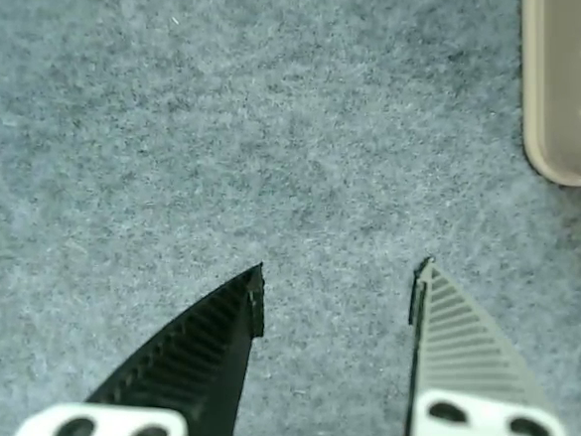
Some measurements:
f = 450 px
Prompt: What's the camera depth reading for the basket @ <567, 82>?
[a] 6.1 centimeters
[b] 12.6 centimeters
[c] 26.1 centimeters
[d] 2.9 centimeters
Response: b

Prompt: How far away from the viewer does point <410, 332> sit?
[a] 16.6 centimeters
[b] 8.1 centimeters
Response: a

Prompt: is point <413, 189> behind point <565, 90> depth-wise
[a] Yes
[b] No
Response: a

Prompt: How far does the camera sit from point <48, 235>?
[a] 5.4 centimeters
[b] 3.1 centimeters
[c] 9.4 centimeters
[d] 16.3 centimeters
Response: d

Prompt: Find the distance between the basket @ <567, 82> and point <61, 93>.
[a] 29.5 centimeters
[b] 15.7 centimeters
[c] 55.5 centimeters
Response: b

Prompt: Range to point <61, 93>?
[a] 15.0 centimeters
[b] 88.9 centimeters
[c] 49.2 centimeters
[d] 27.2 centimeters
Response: a

